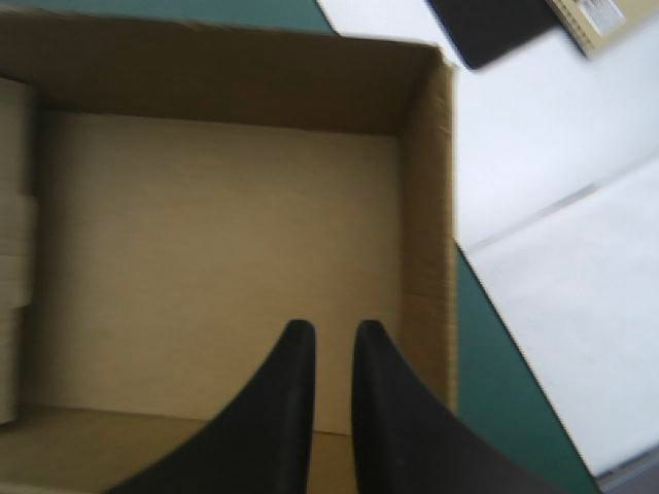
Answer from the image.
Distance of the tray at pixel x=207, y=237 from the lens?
32 centimetres
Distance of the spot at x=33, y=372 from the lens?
31 centimetres
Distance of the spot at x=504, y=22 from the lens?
35 centimetres
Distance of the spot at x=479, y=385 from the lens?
31 centimetres
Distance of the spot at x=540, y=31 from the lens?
35 centimetres
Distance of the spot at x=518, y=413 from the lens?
31 centimetres
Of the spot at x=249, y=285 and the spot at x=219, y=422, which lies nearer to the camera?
the spot at x=219, y=422
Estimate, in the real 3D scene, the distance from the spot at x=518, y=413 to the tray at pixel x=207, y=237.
22 centimetres
